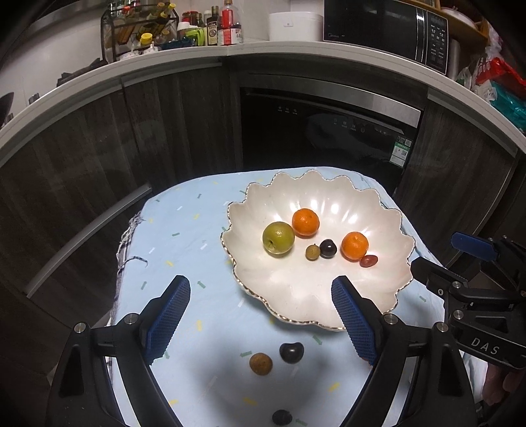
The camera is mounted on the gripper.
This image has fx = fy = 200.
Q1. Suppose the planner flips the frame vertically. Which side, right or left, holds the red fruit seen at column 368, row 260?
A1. right

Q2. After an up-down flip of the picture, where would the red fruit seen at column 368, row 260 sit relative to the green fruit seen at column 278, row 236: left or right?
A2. right

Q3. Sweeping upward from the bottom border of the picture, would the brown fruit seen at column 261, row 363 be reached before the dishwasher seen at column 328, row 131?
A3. yes

